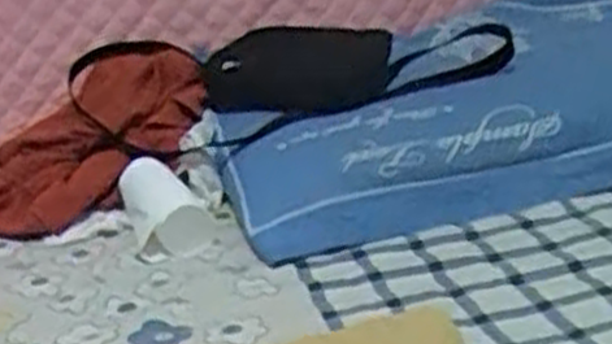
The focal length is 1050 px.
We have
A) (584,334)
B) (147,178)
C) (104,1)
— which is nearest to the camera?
(584,334)

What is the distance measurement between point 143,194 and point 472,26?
0.48 metres

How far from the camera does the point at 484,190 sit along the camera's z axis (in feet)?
3.87

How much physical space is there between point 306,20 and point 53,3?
337 mm

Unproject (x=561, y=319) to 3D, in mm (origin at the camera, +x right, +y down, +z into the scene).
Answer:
(239, 139, 980)

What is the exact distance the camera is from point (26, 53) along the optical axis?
4.526 feet

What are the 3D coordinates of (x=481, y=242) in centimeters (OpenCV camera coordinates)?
(18.9, 7.6, 112.9)

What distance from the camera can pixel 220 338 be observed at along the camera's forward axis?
0.99m

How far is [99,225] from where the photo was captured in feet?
3.97

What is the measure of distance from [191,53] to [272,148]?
0.772 feet

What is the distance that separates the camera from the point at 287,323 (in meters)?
1.00

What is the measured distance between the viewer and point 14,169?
1282 millimetres

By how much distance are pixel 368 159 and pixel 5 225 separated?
0.44m

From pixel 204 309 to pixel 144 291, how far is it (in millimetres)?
76

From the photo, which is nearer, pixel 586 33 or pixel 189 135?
pixel 189 135

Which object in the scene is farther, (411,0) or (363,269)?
(411,0)

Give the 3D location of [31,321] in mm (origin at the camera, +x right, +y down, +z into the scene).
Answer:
(-272, 148, 1028)

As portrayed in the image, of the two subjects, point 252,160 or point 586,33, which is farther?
point 586,33

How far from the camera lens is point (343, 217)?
44.36 inches

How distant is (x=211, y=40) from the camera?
146.7 centimetres

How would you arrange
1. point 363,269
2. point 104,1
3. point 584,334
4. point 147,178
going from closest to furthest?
point 584,334
point 363,269
point 147,178
point 104,1

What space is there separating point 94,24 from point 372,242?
56.8 centimetres

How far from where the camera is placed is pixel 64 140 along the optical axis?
1.27 metres
